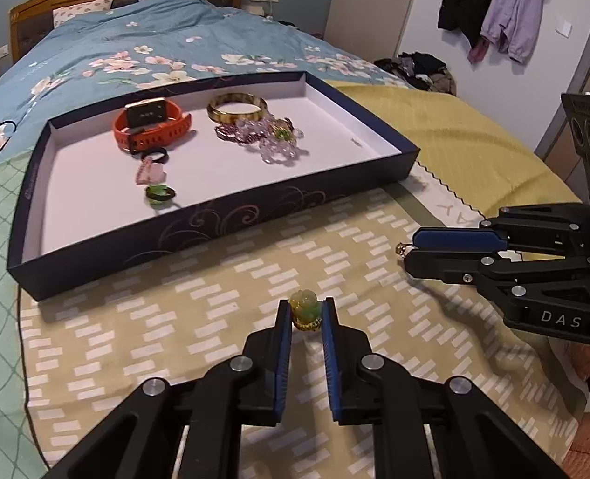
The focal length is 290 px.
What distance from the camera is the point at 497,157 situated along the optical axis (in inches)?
12.53

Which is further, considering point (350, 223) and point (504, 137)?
point (504, 137)

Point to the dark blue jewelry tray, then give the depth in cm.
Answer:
[224, 215], 15.4 cm

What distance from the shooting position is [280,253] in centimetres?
16.6

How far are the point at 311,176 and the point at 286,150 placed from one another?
0.234 feet

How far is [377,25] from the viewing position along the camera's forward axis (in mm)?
1662

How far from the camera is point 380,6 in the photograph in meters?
1.55

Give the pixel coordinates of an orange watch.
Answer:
(151, 123)

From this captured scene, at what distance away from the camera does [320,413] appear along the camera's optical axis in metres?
0.11

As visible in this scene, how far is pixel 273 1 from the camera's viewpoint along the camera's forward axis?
1767 mm

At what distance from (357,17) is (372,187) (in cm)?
240.0

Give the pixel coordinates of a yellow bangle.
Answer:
(237, 106)

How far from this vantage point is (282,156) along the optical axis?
0.749 feet

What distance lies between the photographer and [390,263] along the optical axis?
0.17 m

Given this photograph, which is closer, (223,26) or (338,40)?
(223,26)

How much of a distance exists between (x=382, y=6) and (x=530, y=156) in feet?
6.55

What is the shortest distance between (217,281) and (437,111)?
0.42 m

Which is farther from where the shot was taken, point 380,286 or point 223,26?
point 223,26

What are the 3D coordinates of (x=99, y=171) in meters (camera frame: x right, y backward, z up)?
(-0.158, -0.187, 0.054)

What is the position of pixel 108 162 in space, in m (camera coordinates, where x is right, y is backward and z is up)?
(-0.154, -0.194, 0.062)

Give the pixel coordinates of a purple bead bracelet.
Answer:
[267,140]
